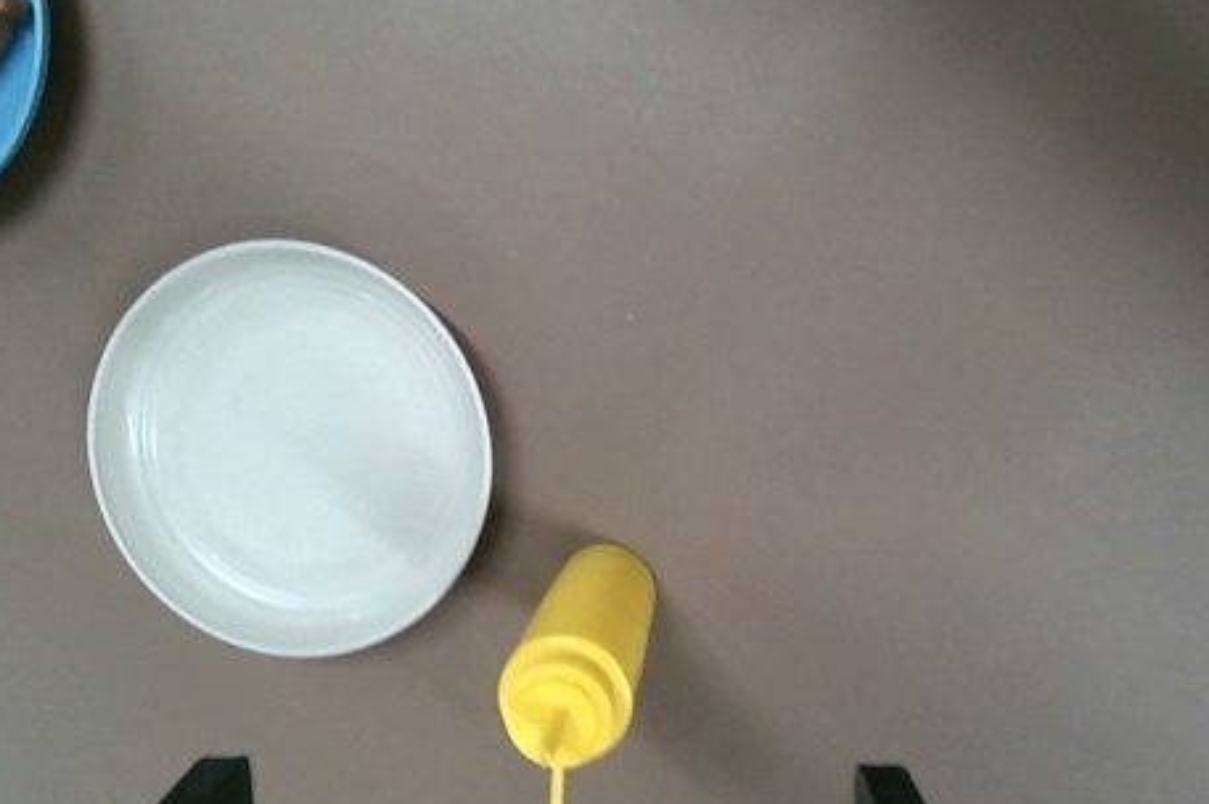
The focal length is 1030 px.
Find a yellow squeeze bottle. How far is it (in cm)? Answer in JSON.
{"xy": [575, 667], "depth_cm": 35.3}
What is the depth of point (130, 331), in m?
0.480
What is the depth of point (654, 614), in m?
0.498
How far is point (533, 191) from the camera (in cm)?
47.6
